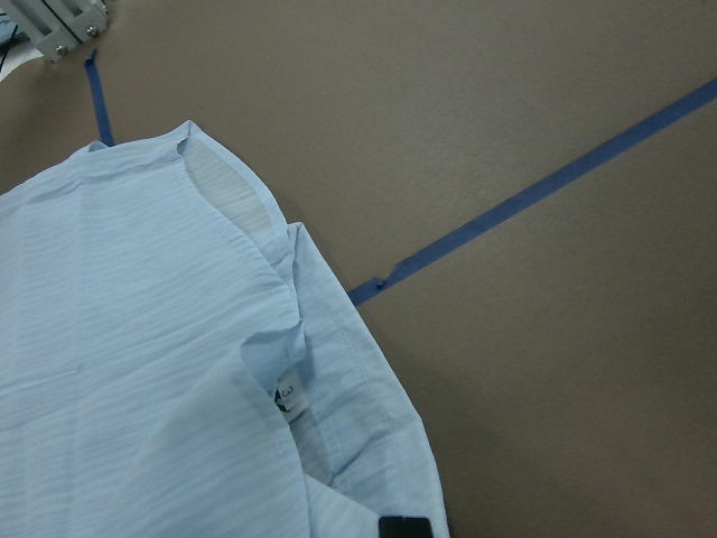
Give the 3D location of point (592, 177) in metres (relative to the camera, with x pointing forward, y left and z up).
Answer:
(0.260, -0.117, 0.045)

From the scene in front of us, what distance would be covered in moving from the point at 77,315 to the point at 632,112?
1.103ft

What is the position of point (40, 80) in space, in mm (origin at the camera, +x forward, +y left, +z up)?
(474, 293, 172)

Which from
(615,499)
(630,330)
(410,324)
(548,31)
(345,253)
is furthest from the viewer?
(548,31)

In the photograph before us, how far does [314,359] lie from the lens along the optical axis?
25.1cm

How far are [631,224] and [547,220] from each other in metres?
0.037

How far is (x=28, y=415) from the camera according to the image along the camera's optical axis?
0.945ft

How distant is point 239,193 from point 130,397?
13.6 cm

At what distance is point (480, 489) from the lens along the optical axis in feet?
0.689

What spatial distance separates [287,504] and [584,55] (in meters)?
0.283

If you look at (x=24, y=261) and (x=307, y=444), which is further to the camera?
(x=24, y=261)

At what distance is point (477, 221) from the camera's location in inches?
10.58

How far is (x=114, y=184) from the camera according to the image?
369mm

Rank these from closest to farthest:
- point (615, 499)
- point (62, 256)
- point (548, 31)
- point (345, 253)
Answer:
point (615, 499) → point (345, 253) → point (548, 31) → point (62, 256)

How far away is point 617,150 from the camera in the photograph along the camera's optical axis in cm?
26.3

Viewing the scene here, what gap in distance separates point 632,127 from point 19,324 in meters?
0.377

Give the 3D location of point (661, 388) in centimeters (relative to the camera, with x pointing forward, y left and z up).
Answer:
(20.6, -12.0, -4.8)

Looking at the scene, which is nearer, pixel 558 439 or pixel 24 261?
pixel 558 439

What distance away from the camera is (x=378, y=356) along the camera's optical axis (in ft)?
0.794

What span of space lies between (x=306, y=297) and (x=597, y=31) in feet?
0.752

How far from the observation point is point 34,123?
17.53 inches

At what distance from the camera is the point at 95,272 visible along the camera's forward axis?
330mm

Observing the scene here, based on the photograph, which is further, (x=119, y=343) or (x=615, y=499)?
(x=119, y=343)
